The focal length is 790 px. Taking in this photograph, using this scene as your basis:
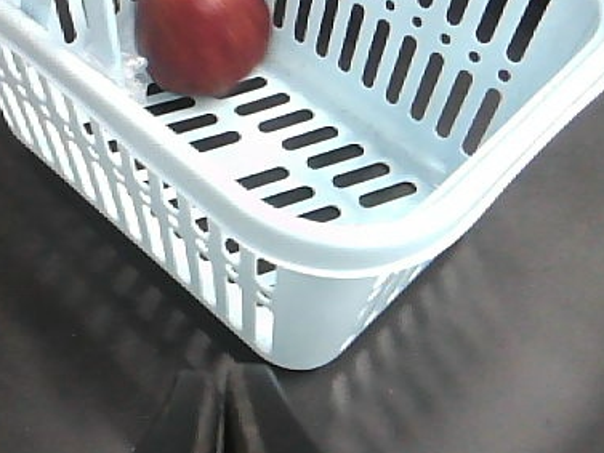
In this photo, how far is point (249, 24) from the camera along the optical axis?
399 millimetres

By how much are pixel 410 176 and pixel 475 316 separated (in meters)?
0.09

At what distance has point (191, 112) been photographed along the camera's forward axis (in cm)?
44.3

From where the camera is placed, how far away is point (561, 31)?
332 millimetres

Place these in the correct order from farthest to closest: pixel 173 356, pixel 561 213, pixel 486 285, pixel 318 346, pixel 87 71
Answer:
pixel 561 213
pixel 486 285
pixel 173 356
pixel 318 346
pixel 87 71

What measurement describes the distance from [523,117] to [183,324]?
182 millimetres

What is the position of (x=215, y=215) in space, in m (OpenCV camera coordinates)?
(-0.027, -0.003, 0.243)

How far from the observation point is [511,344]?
0.38m

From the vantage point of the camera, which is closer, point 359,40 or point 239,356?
point 239,356

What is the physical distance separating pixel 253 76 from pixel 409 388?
204 millimetres

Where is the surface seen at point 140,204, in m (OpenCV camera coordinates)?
(-0.066, -0.009, 0.320)

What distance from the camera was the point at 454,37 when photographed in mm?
379

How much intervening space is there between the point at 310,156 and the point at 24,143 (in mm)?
150

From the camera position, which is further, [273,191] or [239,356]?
[273,191]

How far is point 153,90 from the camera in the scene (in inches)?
17.88

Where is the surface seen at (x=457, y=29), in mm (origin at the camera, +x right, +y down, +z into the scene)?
(70, -90, 375)

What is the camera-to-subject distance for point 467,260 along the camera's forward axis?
403 mm

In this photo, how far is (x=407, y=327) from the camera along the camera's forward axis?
0.38m

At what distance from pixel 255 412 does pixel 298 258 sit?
13.5cm

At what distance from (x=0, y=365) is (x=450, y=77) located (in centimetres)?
25.2

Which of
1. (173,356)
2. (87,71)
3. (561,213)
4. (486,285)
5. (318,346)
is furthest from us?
(561,213)

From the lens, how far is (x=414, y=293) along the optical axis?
15.34 inches

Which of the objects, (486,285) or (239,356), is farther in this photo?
(486,285)
